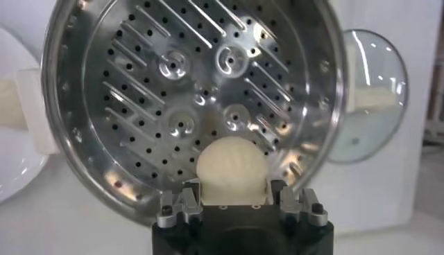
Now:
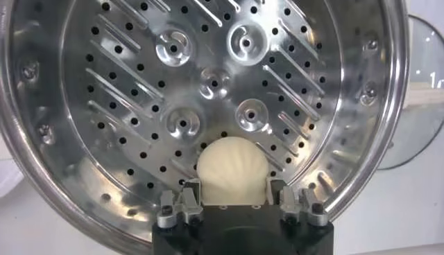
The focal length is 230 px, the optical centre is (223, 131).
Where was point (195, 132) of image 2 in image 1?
[190, 131]
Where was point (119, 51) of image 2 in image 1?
[130, 68]
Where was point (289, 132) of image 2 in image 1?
[266, 131]
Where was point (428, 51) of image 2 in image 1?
[388, 59]
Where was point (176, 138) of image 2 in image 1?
[175, 136]
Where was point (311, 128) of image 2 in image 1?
[283, 127]
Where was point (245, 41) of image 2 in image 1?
[229, 59]
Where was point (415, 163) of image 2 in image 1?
[378, 156]
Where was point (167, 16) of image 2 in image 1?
[168, 40]
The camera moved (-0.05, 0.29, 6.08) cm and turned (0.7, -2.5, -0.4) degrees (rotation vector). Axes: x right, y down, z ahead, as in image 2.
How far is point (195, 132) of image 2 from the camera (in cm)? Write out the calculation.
Match in image 1: (190, 131)
Lens distortion: small
Without the rotation = (190, 131) rotated by (-0.7, 2.5, 0.4) degrees = (200, 134)
Shift in x = 200 - 195 = 5 px, too small to triangulate
Depth by eye ~ 23.6 cm
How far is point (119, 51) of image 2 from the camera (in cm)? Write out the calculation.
Match in image 1: (130, 68)
Lens distortion: small
Without the rotation = (130, 68) rotated by (-0.7, 2.5, 0.4) degrees = (142, 71)
Shift in x = 142 - 119 = 23 px
Pixels from centre = 142 - 223 = -81 px
Depth = (focal length * move right - pixels from centre * move ahead) / shift = (230 * (-0.05) - (-81) * 6.08) / 23 = (-11.5 - (-492.48)) / 23 = 480.98 / 23 = 20.9 cm
